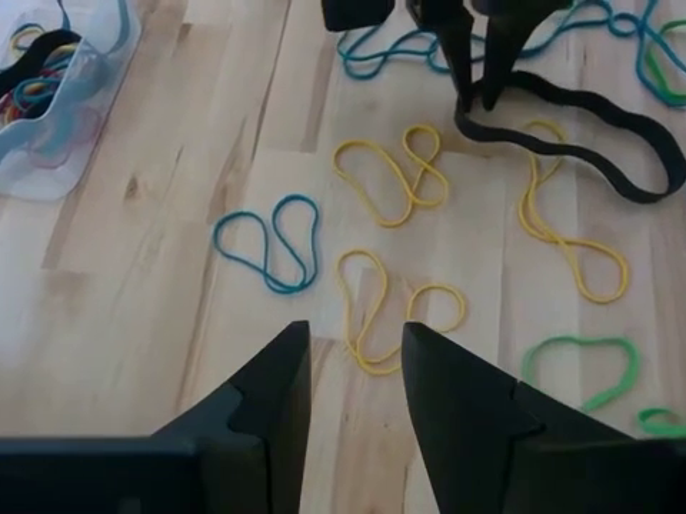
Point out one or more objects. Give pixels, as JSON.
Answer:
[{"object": "small blue rubber band", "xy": [262, 253]}]

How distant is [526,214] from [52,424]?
32.7 cm

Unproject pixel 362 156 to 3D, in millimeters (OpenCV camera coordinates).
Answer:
(13, -70, 327)

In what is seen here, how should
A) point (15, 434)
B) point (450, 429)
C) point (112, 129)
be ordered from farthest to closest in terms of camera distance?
1. point (112, 129)
2. point (15, 434)
3. point (450, 429)

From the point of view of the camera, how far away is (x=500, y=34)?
0.928ft

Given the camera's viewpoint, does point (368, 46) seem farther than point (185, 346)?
Yes

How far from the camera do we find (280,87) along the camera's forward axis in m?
0.35

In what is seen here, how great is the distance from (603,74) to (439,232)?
17.4cm

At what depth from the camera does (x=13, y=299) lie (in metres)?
0.30

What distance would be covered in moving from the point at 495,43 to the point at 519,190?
94 mm

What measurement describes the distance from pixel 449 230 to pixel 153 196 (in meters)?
0.20

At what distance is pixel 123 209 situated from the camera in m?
0.32

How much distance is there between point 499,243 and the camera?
0.993 ft

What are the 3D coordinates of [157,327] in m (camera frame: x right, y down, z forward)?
(-0.119, 0.045, 0.289)

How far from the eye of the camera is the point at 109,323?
11.43 inches

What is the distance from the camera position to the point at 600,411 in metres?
0.27

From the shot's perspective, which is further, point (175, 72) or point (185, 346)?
point (175, 72)

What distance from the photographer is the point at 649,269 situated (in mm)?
295
